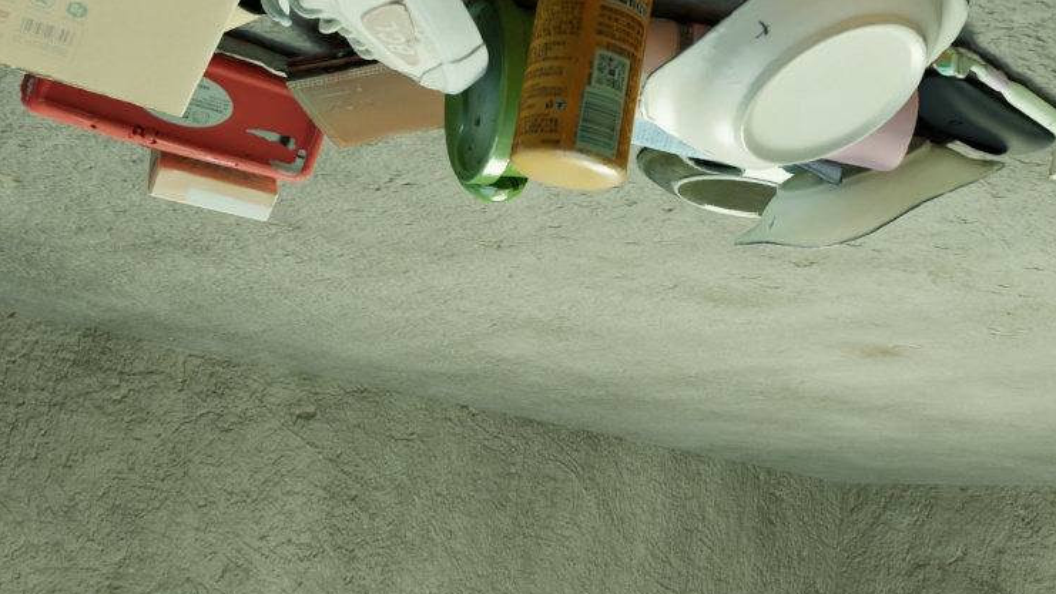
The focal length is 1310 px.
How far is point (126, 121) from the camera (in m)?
0.885
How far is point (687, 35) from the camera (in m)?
0.763
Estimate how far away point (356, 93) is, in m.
0.892
